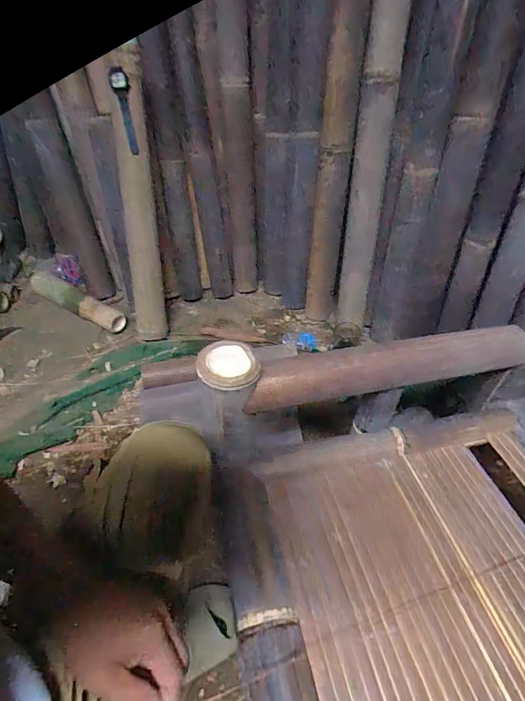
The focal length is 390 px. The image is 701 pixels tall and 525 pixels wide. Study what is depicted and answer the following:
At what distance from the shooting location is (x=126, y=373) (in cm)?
97.6

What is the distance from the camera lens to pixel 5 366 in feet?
3.228

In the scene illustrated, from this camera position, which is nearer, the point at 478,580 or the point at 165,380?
the point at 478,580

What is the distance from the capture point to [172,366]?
0.964 m

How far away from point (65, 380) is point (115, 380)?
0.129 metres

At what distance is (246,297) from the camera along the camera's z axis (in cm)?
122.8

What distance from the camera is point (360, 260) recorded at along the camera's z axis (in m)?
1.039

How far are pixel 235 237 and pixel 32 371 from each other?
64.2cm

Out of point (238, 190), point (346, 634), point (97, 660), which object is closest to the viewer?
point (97, 660)

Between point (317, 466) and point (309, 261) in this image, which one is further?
point (309, 261)

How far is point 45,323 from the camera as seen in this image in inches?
43.84

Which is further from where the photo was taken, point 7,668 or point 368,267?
point 368,267

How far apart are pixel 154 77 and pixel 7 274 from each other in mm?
790

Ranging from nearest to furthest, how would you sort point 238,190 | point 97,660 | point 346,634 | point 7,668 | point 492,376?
point 97,660 → point 7,668 → point 346,634 → point 492,376 → point 238,190

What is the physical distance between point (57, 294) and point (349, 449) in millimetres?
977

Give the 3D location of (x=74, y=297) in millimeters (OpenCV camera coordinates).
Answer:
(-536, -152, 1123)

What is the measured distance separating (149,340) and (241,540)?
27.27 inches

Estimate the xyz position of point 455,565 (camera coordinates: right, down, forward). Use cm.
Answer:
(22.0, 24.6, 45.0)

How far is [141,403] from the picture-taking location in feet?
3.026

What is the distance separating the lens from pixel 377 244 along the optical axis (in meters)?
0.994

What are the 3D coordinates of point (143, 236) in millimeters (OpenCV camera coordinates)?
(-337, -322, 1113)

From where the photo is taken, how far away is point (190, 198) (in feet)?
3.289

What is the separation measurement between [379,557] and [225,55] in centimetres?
56.3
